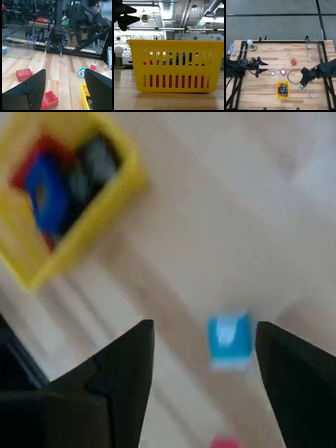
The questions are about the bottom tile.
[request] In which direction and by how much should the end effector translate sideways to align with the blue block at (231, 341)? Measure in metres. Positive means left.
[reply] -0.029
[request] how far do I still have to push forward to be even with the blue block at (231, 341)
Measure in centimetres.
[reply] 10.1
